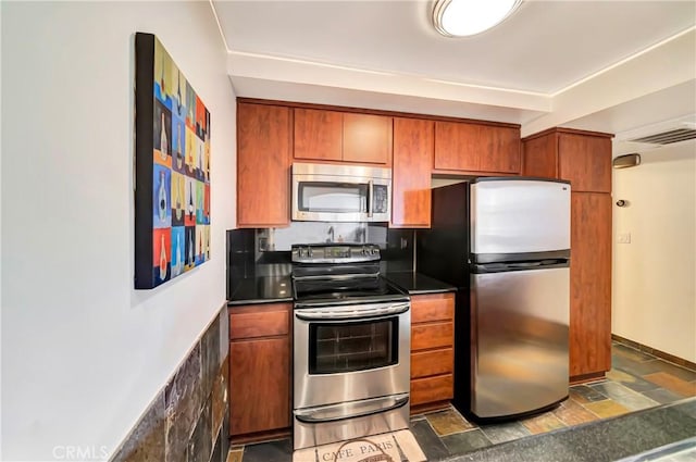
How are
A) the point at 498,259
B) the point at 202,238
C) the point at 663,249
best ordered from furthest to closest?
the point at 663,249
the point at 498,259
the point at 202,238

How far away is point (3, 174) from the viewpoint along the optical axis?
0.38 meters

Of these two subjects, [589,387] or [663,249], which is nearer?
[589,387]

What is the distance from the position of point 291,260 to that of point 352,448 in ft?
4.42

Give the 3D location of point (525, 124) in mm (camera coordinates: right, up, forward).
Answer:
(1579, 946, 2471)

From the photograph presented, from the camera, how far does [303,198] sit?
204cm

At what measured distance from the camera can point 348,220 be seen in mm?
2092

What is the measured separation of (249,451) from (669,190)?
14.2 ft

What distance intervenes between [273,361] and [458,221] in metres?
1.59

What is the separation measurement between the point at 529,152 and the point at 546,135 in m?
0.19

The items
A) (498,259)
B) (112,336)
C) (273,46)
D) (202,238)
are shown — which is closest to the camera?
(112,336)

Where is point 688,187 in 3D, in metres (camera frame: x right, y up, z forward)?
(3.22, 0.41, 2.63)

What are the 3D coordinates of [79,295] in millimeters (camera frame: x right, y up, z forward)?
(-497, -119, 516)

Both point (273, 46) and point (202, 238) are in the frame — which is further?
point (273, 46)

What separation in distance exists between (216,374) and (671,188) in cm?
425

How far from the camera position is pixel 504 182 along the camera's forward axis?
1919 millimetres

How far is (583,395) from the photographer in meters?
2.30

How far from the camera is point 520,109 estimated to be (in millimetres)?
2152

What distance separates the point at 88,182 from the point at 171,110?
0.36m

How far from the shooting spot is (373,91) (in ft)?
6.14

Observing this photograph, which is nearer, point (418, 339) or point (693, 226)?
point (418, 339)

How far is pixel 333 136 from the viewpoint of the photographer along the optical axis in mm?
2117

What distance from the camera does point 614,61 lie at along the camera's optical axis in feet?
5.76
